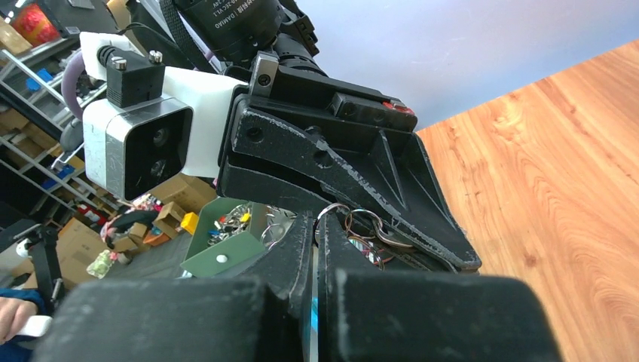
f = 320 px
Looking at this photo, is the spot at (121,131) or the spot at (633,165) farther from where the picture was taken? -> The spot at (633,165)
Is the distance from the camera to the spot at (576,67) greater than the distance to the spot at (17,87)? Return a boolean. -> False
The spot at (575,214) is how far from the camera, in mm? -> 388 mm
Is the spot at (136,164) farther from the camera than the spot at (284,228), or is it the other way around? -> The spot at (284,228)
